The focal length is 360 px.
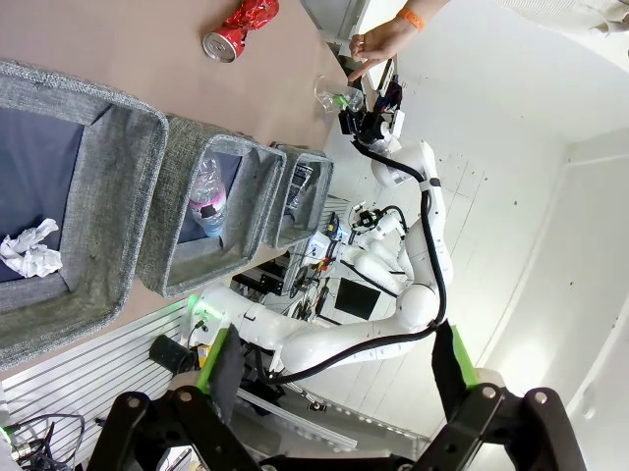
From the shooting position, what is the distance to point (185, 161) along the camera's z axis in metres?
0.377

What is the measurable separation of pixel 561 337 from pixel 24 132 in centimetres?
328.1

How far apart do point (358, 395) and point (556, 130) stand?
12.303 feet

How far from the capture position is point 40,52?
20.3 cm

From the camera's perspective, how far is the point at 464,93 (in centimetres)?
327.0

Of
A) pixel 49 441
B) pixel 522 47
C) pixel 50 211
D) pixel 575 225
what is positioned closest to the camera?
pixel 50 211

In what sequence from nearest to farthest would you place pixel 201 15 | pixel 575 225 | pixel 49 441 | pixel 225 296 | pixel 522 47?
pixel 201 15 < pixel 49 441 < pixel 225 296 < pixel 522 47 < pixel 575 225

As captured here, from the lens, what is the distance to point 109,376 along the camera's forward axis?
68.6 centimetres

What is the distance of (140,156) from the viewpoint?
0.307 metres

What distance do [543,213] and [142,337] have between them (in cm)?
390.3

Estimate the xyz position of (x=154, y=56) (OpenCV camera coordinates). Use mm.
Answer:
(-184, -208, 336)

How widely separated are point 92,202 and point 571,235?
361.8 cm

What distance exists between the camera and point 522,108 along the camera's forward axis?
2978mm

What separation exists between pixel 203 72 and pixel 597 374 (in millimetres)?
2772

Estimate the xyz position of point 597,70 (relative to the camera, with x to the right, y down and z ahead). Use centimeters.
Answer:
(191.4, -117.0, 169.1)

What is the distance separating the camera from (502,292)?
11.595 feet

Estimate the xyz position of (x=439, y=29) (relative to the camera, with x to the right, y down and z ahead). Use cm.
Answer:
(90.6, -156.8, 222.6)

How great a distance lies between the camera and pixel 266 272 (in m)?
2.175

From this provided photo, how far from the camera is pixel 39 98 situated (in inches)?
8.63

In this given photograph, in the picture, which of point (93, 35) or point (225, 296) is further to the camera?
point (225, 296)

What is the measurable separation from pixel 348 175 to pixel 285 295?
1.916 meters

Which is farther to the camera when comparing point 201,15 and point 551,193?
point 551,193
